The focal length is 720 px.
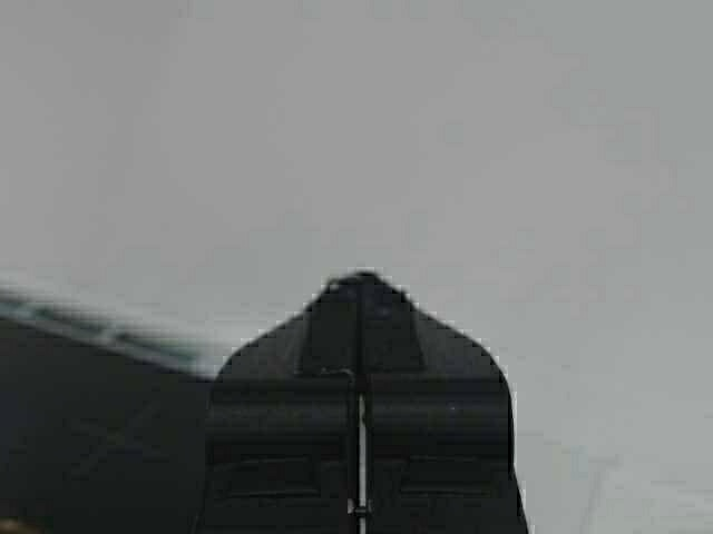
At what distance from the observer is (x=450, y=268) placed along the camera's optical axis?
71.1cm

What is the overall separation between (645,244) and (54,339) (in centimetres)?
72.3

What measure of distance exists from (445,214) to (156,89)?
35.6 centimetres

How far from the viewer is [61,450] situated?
0.735 metres

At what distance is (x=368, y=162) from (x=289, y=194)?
0.354ft

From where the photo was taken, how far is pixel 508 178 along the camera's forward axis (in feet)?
2.120

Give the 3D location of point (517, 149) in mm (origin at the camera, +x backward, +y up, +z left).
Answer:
(-633, 90, -112)

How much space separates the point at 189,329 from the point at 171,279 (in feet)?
0.237

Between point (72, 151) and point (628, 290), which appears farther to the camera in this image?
point (72, 151)

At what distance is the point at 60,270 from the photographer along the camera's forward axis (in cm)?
99.7

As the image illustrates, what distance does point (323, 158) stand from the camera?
0.726 m

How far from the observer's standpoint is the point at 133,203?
877mm

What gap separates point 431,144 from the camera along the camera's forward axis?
2.183 feet

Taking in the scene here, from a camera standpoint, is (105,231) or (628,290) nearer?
(628,290)

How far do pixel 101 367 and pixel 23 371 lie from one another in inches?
3.51

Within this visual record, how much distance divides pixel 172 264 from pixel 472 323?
0.396m

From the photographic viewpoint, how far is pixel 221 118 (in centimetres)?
76.4

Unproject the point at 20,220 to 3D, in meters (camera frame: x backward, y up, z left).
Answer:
(-0.993, 0.042, 0.517)

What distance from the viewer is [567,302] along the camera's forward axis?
2.200 ft

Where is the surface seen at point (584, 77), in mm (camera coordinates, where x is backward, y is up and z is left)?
(-597, 146, -162)
